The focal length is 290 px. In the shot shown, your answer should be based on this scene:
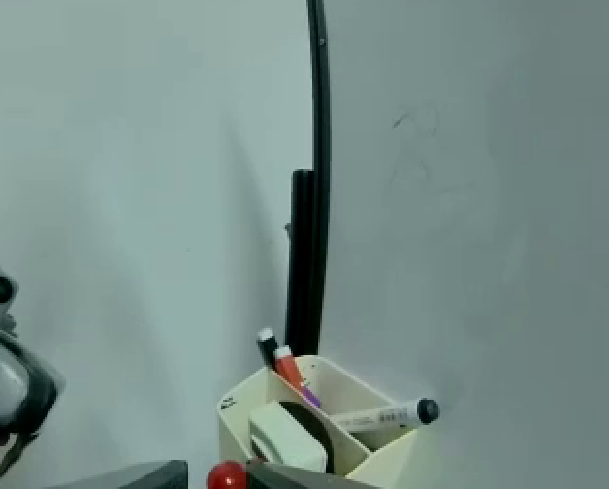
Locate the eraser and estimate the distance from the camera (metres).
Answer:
(288,437), 0.134 metres

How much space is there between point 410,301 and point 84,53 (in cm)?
73.0

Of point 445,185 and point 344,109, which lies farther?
point 344,109

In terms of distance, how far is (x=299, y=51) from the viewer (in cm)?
83.5

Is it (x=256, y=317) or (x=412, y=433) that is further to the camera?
(x=256, y=317)

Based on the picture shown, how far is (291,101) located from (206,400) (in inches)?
33.43

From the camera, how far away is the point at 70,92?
46.1 cm

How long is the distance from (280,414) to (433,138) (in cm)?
18.6

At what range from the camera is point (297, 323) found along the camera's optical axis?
26.8 centimetres

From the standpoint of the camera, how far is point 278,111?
31.01 inches

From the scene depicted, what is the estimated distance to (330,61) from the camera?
24.8cm

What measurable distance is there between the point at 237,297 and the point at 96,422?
0.47m

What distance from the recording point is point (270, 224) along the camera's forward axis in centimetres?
78.2

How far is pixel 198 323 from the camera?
65.3cm

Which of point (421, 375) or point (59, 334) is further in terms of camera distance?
point (59, 334)

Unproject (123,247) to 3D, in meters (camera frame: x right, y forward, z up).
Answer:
(-0.370, 0.537, 0.008)

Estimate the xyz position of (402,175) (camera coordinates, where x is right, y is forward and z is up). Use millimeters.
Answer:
(64, 199, 45)

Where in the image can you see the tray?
(245,410)

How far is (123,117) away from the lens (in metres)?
0.53
